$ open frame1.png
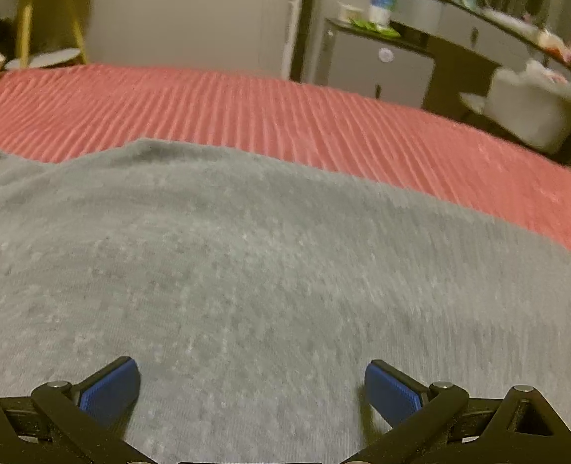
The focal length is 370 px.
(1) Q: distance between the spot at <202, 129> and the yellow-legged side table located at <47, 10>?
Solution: 191.5 cm
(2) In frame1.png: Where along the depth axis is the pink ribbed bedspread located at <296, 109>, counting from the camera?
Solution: 42.6 cm
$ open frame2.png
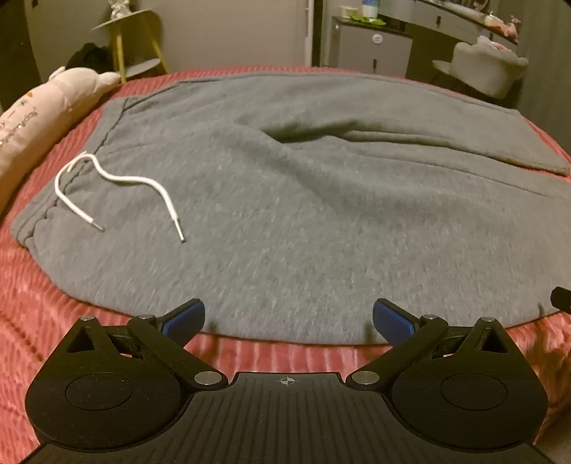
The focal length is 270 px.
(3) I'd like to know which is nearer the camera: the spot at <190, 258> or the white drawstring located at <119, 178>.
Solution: The spot at <190, 258>
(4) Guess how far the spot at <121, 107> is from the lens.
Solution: 38.5 cm
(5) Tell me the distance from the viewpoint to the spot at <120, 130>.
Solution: 34.0 cm
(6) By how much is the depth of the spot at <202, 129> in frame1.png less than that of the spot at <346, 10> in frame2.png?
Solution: 78.9 cm
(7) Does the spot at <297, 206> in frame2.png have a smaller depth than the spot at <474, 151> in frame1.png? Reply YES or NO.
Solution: YES
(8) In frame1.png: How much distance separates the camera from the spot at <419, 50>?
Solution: 126.1 cm
